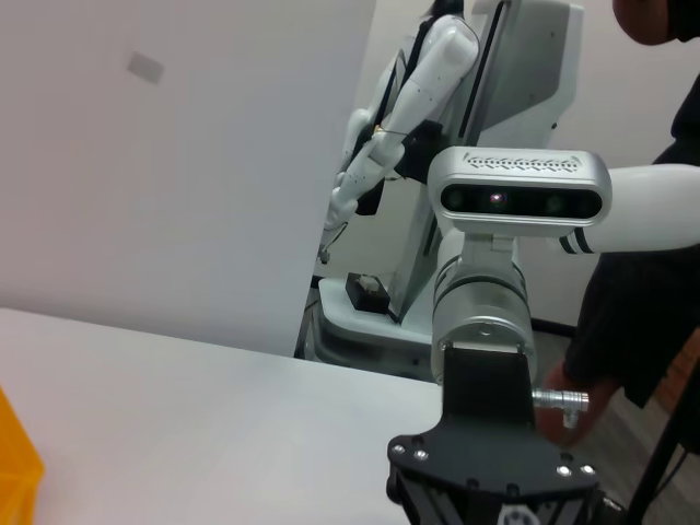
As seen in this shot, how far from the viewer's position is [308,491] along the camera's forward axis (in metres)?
0.523

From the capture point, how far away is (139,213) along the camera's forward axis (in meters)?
0.683

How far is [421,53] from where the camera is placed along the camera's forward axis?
70.58 inches

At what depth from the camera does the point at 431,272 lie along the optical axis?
6.716 ft

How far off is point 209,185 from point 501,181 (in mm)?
349

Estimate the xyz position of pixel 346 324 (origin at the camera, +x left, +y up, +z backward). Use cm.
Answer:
(-1.0, -17.9, -203.1)

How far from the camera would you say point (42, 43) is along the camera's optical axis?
61.9 centimetres

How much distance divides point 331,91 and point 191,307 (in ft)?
0.903

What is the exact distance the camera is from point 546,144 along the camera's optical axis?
1.889 m

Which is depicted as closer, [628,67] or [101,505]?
[101,505]

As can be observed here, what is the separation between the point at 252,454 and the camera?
550mm

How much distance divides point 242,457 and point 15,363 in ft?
0.742

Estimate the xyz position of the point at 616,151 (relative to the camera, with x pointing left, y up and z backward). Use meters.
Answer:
(-1.136, 0.477, -2.795)

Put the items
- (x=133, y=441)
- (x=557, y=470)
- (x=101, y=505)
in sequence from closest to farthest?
(x=557, y=470) → (x=101, y=505) → (x=133, y=441)

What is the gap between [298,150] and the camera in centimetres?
67.7

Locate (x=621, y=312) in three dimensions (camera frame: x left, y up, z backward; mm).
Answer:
(-535, -89, -1290)

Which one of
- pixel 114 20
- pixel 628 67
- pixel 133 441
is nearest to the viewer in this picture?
pixel 133 441

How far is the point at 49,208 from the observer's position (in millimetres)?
673

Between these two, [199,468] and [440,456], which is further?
[199,468]

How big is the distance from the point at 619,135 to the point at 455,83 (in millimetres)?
1332

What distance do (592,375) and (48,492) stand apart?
1171 mm

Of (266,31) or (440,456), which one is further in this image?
(266,31)

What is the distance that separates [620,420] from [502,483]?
7.928 ft
